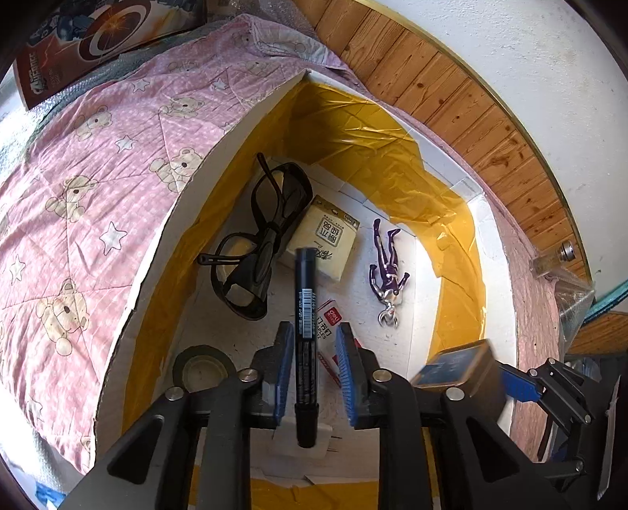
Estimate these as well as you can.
sensor-to-point at (x=291, y=87) distance ... 6.1 inches.
the point at (x=287, y=296) distance from lens ... 8.0 inches.
closest between the point at (x=300, y=280) and the point at (x=344, y=413) ... The point at (x=300, y=280).
camera depth of the point at (x=229, y=412) ... 2.2 inches.
the point at (x=151, y=238) camera depth ... 6.8 inches.
camera depth of the point at (x=242, y=327) ... 7.0 inches.
the point at (x=344, y=413) ↔ the point at (x=287, y=296) distance ... 4.5 inches.
spatial distance the point at (x=229, y=412) to the point at (x=300, y=280) ... 3.2 inches.
